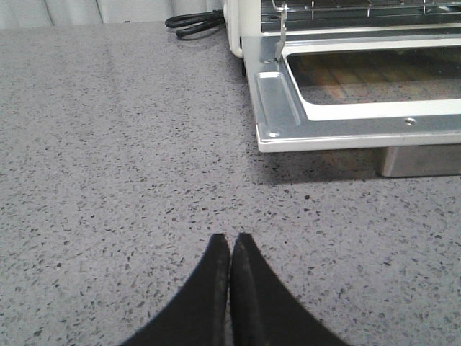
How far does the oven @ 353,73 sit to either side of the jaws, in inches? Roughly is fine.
5 in to the right
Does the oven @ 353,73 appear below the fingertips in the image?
no
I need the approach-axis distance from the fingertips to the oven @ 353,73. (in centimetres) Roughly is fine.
24 cm
